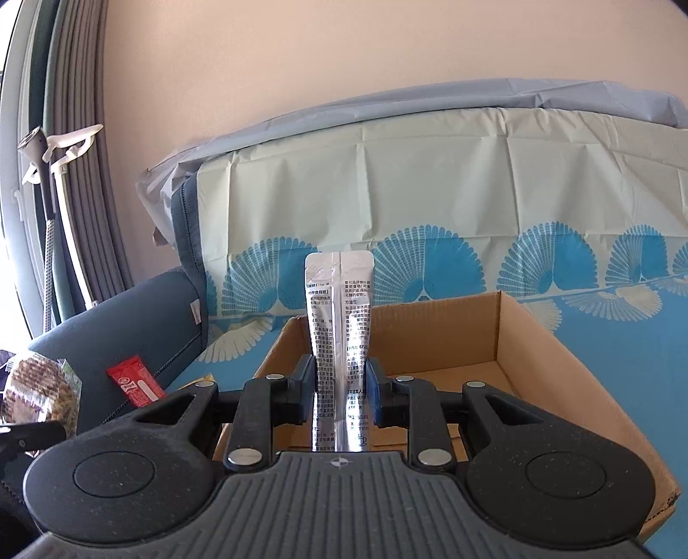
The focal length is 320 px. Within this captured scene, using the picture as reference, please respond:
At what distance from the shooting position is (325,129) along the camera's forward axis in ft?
2.122

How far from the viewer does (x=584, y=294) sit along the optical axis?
56.2 cm

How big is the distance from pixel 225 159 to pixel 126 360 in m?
0.505

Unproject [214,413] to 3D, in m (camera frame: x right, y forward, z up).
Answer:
(-0.036, 0.084, -0.036)

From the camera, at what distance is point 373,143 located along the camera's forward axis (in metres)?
0.628

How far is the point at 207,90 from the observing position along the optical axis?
2.547ft

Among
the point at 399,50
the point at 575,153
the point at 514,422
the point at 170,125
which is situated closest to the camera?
the point at 514,422

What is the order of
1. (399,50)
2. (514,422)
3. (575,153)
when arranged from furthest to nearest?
(399,50) > (575,153) > (514,422)

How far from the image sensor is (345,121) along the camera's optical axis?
63.7cm

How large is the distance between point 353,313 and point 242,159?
667mm

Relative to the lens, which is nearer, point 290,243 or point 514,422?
point 514,422

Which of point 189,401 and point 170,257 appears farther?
point 170,257

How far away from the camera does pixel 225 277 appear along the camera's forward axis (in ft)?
2.197

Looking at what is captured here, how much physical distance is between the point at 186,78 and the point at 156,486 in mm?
1102

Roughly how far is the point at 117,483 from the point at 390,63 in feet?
3.055

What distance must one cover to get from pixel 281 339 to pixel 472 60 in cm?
85.6

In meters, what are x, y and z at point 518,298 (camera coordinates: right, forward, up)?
(0.377, 0.606, -0.021)

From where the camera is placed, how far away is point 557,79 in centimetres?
59.9

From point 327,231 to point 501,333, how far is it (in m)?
0.406

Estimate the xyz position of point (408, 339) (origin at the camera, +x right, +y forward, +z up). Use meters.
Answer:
(0.088, 0.407, -0.066)

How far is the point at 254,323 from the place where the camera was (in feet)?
2.146

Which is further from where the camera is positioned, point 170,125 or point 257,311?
point 170,125

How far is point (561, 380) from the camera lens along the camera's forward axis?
0.229m
